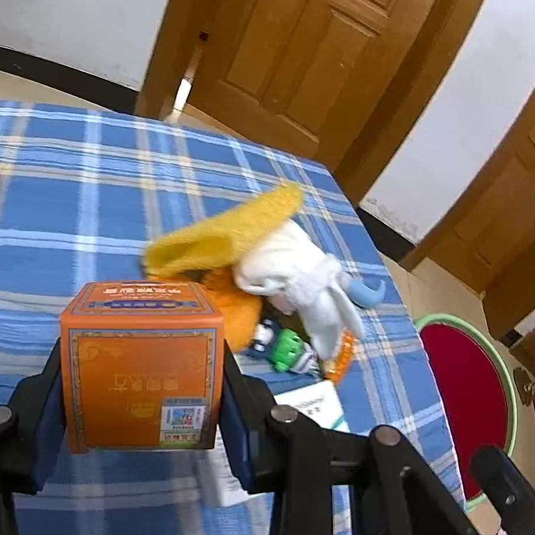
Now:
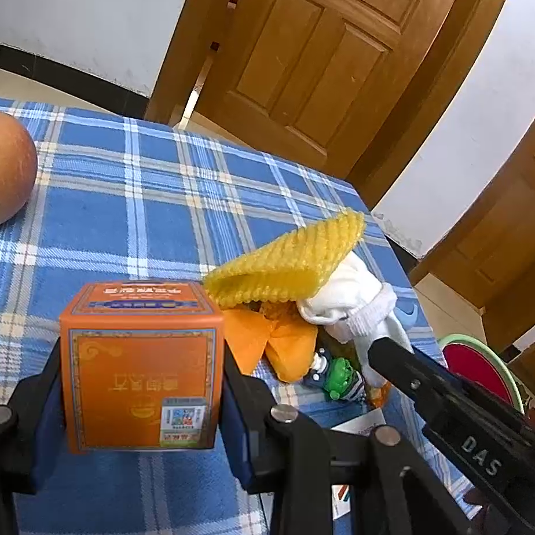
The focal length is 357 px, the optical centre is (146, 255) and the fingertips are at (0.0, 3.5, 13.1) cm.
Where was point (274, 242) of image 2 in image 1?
[214, 216]
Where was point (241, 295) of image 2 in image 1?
[174, 265]
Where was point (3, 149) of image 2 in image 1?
out of view
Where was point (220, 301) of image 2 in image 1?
[158, 273]
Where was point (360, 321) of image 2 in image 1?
[298, 290]
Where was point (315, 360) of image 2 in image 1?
[258, 331]
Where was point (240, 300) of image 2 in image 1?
[174, 269]
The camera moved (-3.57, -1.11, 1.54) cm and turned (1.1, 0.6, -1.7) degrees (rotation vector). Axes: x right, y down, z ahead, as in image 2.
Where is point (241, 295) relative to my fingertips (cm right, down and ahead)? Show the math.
Same point in image 1: (174, 265)
Lens distortion: small
Without the rotation = (174, 265) rotated by (-1.1, -0.6, 1.7) degrees = (170, 273)
Parallax in x = 170 − 241 = -71 px
Pixels from centre = 170 − 146 = 24 px
Depth = (focal length × move right − pixels from centre × move ahead) ÷ parallax = (357 × (-3.57) − 24 × 1.54) ÷ (-71) = (-1274.49 − 36.96) ÷ (-71) = -1311.45 ÷ (-71) = 18.5 cm
Right of the camera ≈ 5.1 cm
Down from the camera ≈ 2.1 cm
From the fingertips = (right, down, depth) − fingertips = (5.1, 2.1, 18.5) − (0.0, 3.5, 13.1) = (5.1, -1.4, 5.4) cm
Between the fingers? no
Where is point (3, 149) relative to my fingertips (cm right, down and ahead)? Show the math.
Same point in image 1: out of view, so can't triangulate
Depth ≈ 16.2 cm
Right of the camera ≈ -7.1 cm
Down from the camera ≈ -5.3 cm
From the fingertips = (right, down, depth) − fingertips = (-7.1, -5.3, 16.2) − (0.0, 3.5, 13.1) = (-7.1, -8.8, 3.1) cm
Between the fingers? no
